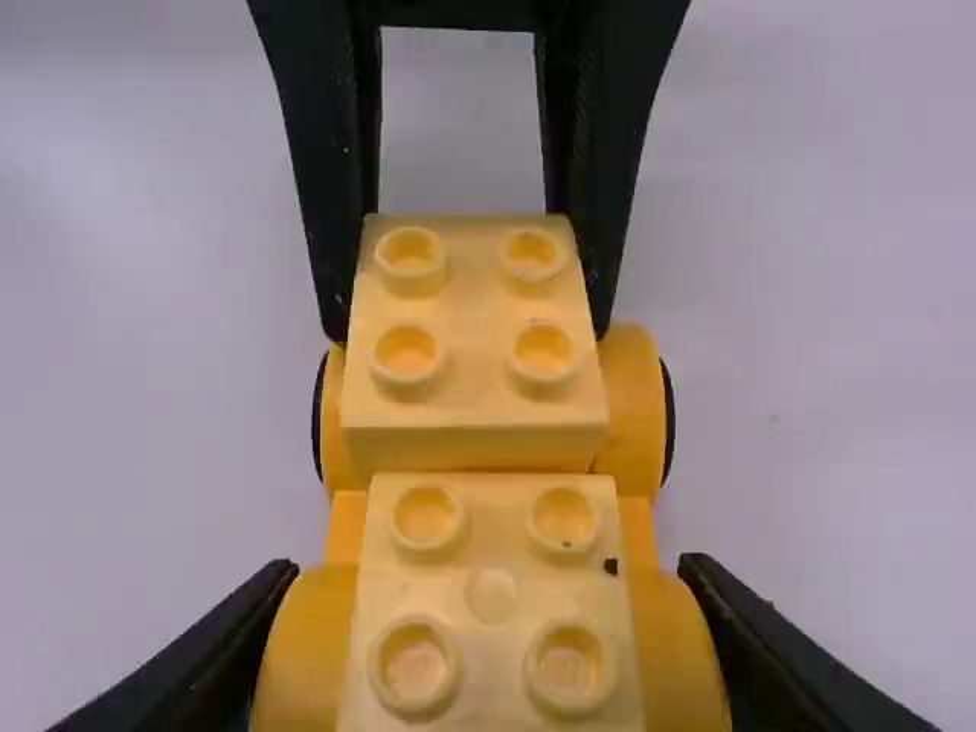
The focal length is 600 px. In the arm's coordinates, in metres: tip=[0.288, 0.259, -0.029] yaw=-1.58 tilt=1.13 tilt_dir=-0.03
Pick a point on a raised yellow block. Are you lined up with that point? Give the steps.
Raised yellow block: at (475, 436)
Spot straight below the gripper: (494, 592)
Gap right in the image ~ -0.003 m
Gap up in the image ~ 0.009 m
Image right, in the arm's axes = (cos(yaw), sin(yaw)) = (cos(-1.58), sin(-1.58)) = (-0.009, -1.000)
Image up, in the arm's axes = (-sin(yaw), cos(yaw)) = (1.000, -0.009)
Move = gap right * image right + gap up * image up = -0.003 * (-0.009, -1.000) + 0.009 * (1.000, -0.009) = (0.009, 0.003) m
Goal = tip + move = (0.288, 0.259) + (0.009, 0.003) = (0.297, 0.262) m
Distance to move = sqrt(0.009**2 + 0.003**2) = 0.009 m
Lined up (within 0.02 m)? 0.009 < 0.02, so yes
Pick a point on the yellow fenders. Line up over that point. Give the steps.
Yellow fenders: at (304, 658)
Spot straight below the gripper: (494, 592)
Gap right in the image ~ -0.023 m
Gap up in the image ~ -0.014 m
Image right, in the arm's axes = (cos(yaw), sin(yaw)) = (cos(-1.58), sin(-1.58)) = (-0.009, -1.000)
Image up, in the arm's axes = (-sin(yaw), cos(yaw)) = (1.000, -0.009)
Move = gap right * image right + gap up * image up = -0.023 * (-0.009, -1.000) + (-0.014) * (1.000, -0.009) = (-0.014, 0.023) m
Goal = tip + move = (0.288, 0.259) + (-0.014, 0.023) = (0.274, 0.282) m
Distance to move = sqrt((-0.014)**2 + 0.023**2) = 0.027 m
Lined up before moving (within 0.02 m)? 0.027 >= 0.02, so no
